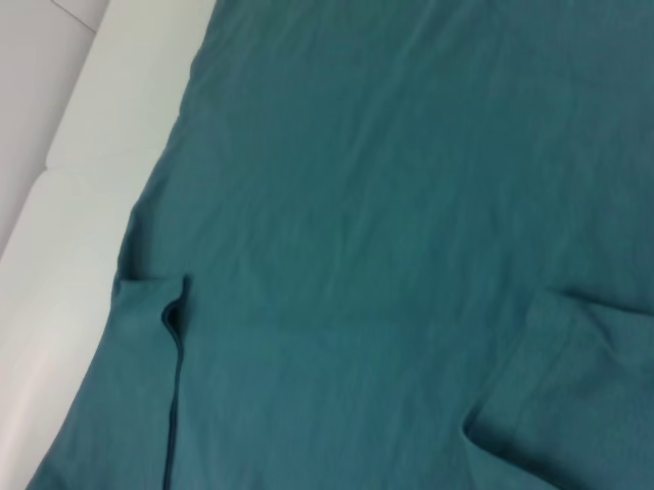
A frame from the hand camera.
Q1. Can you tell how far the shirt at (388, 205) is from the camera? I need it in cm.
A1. ~41.2 cm

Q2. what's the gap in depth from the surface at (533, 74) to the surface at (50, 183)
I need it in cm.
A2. ~41.0 cm

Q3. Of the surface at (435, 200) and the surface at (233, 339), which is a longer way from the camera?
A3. the surface at (233, 339)

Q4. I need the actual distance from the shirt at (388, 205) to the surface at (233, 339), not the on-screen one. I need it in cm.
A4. ~15.3 cm

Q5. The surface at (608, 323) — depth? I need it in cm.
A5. ~29.2 cm

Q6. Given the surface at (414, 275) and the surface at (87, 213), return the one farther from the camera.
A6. the surface at (87, 213)

